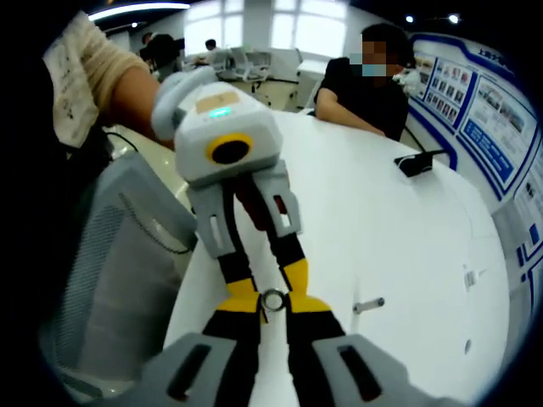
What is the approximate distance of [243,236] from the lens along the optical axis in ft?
0.853

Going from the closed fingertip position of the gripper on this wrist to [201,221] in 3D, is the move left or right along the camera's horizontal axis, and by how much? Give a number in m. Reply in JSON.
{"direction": "left", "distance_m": 0.062}

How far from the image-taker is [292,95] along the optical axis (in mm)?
2918

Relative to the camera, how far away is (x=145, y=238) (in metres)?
0.215

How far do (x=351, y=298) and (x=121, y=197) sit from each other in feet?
1.098

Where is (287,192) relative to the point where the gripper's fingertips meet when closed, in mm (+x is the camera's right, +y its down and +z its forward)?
(6, -76, 20)

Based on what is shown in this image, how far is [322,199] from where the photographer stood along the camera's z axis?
315 millimetres

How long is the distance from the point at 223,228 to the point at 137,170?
0.139 m

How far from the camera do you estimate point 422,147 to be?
87.56 inches

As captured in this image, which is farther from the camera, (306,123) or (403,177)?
(306,123)

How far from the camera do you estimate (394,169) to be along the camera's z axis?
0.408 m

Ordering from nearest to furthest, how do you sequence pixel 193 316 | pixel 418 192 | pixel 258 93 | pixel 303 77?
1. pixel 193 316
2. pixel 418 192
3. pixel 303 77
4. pixel 258 93

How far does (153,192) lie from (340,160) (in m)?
0.384

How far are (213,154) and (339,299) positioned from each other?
0.229 metres

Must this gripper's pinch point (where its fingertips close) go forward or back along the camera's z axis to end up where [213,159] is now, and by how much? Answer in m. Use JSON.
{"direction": "back", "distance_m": 0.027}

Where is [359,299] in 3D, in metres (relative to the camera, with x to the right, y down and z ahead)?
(0.120, 0.127, 0.210)

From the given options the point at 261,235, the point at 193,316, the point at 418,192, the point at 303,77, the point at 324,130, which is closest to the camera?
the point at 193,316

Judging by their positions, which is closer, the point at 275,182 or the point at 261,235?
the point at 275,182

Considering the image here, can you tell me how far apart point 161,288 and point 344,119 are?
0.667 meters

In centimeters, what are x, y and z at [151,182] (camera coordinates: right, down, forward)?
(-15.2, -3.3, 18.1)

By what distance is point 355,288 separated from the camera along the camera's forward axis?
219 millimetres

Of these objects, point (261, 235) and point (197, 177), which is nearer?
point (197, 177)

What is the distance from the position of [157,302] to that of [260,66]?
8.986 ft

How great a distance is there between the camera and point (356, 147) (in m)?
0.445

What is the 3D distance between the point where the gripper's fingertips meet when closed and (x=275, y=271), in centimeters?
10.9

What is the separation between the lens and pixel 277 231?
0.138 meters

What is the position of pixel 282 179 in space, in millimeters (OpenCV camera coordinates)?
(6, -25, 146)
